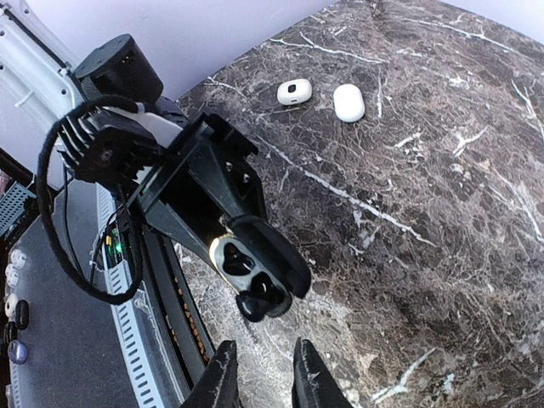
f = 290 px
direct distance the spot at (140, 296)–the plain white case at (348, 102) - 14.6 inches.
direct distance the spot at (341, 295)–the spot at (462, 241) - 5.2 inches.
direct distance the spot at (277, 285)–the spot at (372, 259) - 6.3 inches.
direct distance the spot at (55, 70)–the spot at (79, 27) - 13.0 inches.
